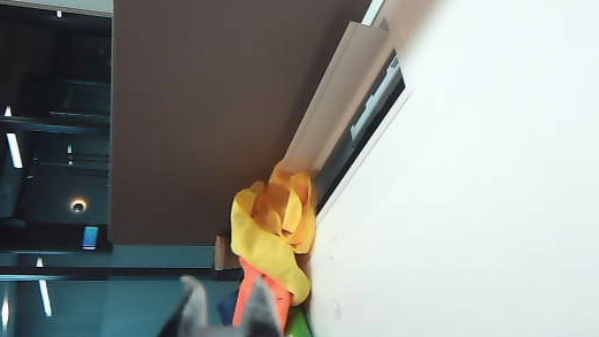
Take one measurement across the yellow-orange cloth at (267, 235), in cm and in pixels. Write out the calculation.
True span ≈ 14.0 cm
Edge pixels: (232, 235), (314, 235)
Span in pixels = 314 - 232 = 82 px
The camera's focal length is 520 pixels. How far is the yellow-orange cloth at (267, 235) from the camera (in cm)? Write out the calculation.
Depth = focal length × true span / span in pixels = 520 × 14.0 / 82 = 88.8 cm
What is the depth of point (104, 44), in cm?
539.5
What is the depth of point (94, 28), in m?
5.080
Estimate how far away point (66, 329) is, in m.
3.985
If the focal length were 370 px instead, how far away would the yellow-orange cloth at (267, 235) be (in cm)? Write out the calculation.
Depth = focal length × true span / span in pixels = 370 × 14.0 / 82 = 63.2 cm
